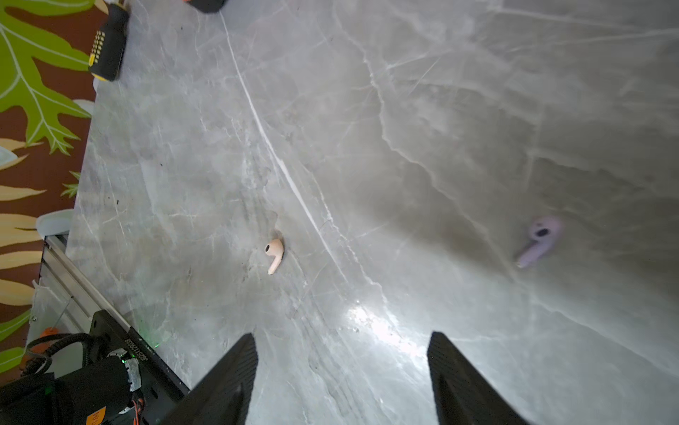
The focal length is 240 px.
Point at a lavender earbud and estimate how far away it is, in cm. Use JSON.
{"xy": [545, 229], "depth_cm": 13.8}
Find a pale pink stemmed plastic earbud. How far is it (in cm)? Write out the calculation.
Position in the image: (274, 248)
Opposite edges: (272, 240), (276, 267)
Size in pixels = √((276 - 272)² + (267 - 240)²) = 27 px
Physical size ≈ 2.6 cm
Depth = focal length × physical size / size in pixels = 240 × 2.6 / 27 = 23.1 cm
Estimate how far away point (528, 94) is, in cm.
15.2
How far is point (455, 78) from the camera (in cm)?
16.9
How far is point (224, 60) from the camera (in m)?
0.257
